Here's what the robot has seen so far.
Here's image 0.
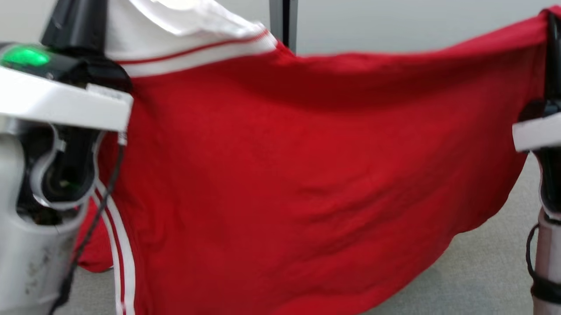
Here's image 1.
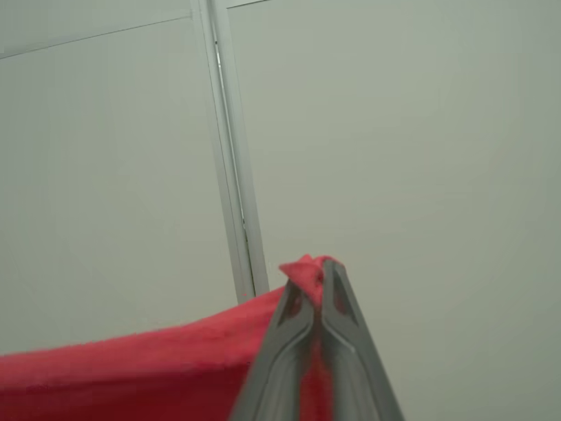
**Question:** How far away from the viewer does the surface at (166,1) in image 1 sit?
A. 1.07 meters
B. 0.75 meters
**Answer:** B.

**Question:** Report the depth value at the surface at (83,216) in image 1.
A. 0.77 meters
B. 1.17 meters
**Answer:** A.

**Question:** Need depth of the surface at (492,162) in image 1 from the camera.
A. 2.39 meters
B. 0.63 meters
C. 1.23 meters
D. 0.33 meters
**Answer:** B.

